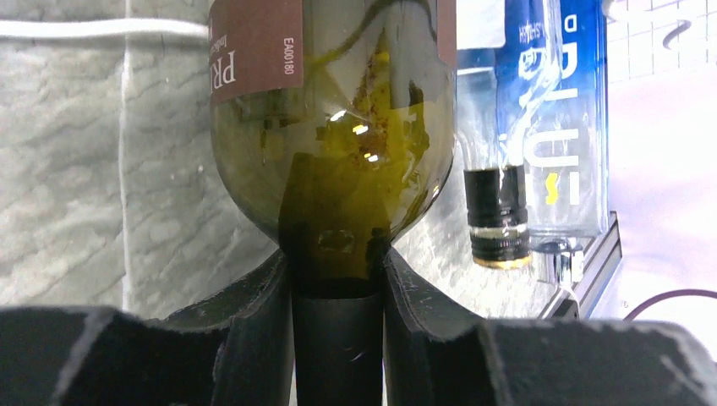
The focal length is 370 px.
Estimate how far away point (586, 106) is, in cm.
20.7
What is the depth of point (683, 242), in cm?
44.9
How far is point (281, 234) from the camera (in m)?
0.100
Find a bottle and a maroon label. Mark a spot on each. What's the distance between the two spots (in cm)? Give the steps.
Bottle: pixel (335, 69), depth ≈ 8.1 cm
Maroon label: pixel (254, 25), depth ≈ 8.2 cm
Gap across the image ≈ 2.1 cm
Depth gap = 8.2 - 8.1 = 0.1 cm
Total distance = √(gap across the image² + depth gap²) = √(2.1² + 0.1²) = 2.1 cm
